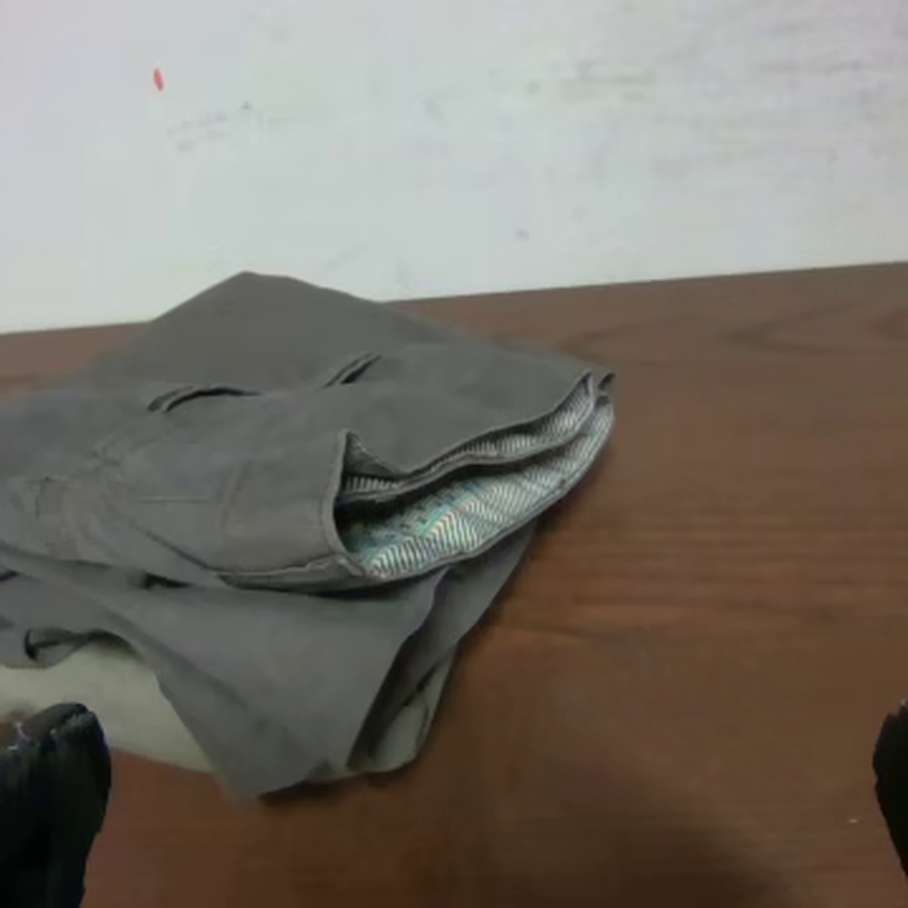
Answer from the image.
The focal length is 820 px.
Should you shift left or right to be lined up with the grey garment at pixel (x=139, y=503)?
left
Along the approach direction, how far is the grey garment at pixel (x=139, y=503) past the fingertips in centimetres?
Around 15.0 cm to go.
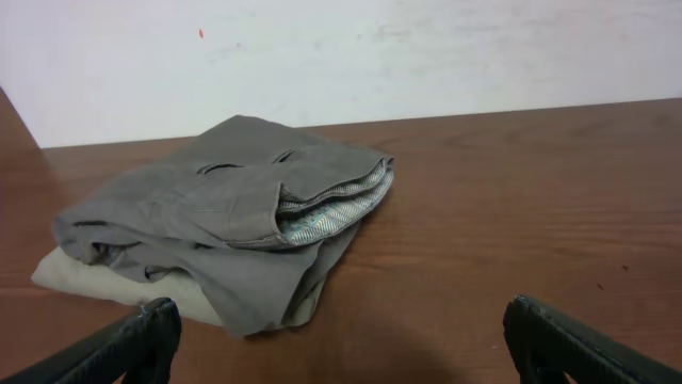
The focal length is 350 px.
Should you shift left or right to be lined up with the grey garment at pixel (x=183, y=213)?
left
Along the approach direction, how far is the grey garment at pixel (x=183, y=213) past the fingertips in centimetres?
Around 15.0 cm to go.
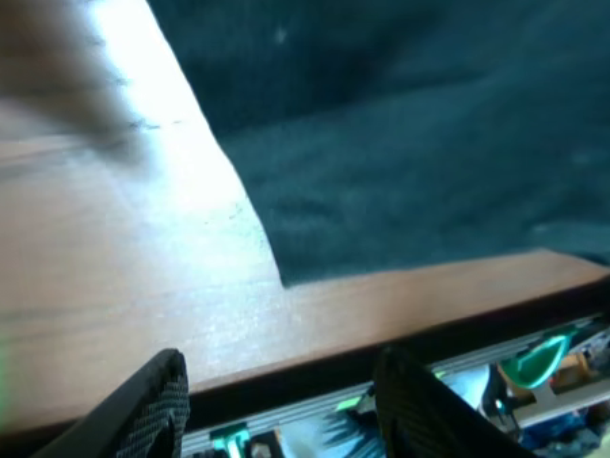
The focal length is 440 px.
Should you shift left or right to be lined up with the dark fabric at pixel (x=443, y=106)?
right
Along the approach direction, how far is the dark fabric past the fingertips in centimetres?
Around 4.0 cm to go.
